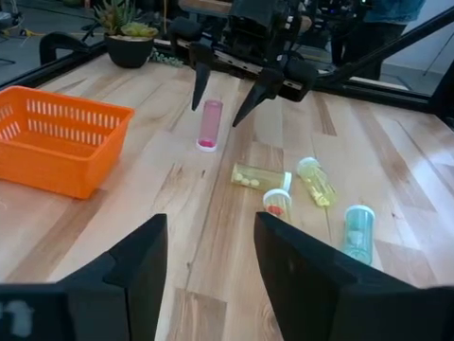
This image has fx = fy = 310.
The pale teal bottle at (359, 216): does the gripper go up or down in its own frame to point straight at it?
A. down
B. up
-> A.
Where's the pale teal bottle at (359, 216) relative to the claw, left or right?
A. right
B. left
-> A.
